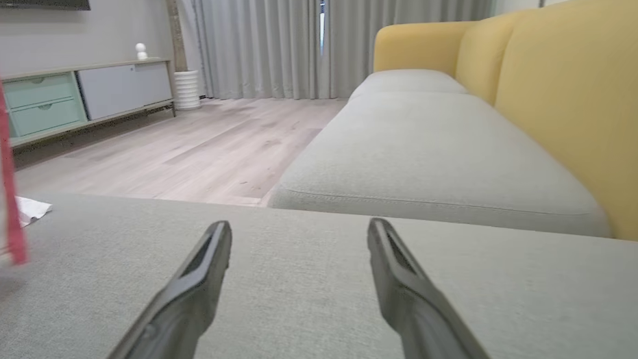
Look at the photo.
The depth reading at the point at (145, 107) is 2.64 m.
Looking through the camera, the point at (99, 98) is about 2.21 m away.
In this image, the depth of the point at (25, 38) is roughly 2.02 m.
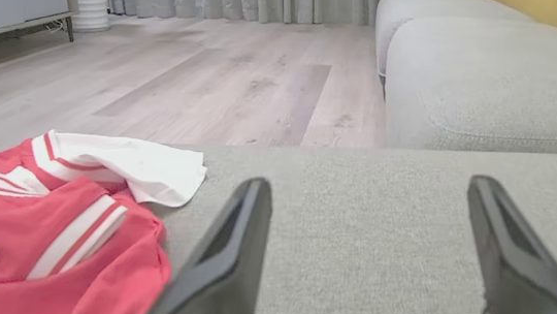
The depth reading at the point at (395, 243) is 0.32 m.
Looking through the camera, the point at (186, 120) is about 1.73 m away.
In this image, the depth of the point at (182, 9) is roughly 3.92 m.
